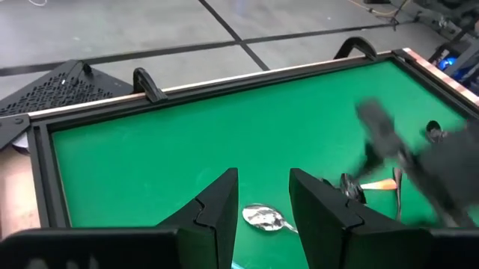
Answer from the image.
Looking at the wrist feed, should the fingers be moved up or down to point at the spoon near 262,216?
Down
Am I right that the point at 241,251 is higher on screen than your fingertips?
No
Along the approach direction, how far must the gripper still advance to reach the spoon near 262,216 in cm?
15.8 centimeters
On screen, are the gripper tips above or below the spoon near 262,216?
Above
